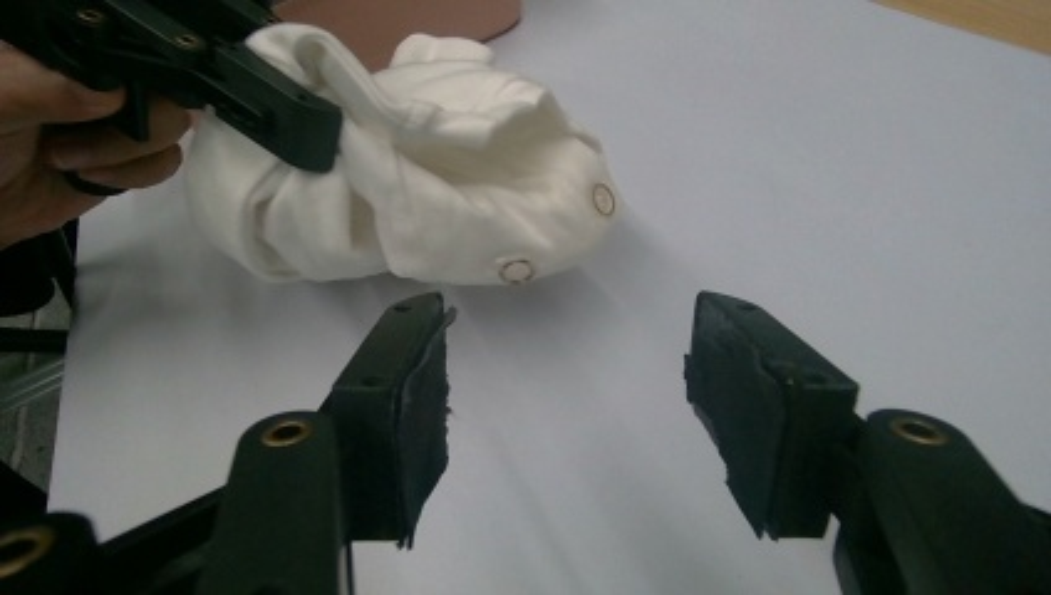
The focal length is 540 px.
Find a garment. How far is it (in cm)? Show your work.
Pixel: (464, 194)
Endpoints: (189, 149), (603, 160)
Size in the image = √((603 - 189)² + (160 - 149)²) = 414 px
Real size ≈ 14.1 cm
Distance = focal length · real size / size in the image = 540 · 14.1 / 414 = 18.4 cm
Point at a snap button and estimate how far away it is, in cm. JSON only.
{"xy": [603, 199], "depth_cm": 19.4}
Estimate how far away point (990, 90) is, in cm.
26.4
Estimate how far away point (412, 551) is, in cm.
17.8
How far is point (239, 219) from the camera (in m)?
0.172
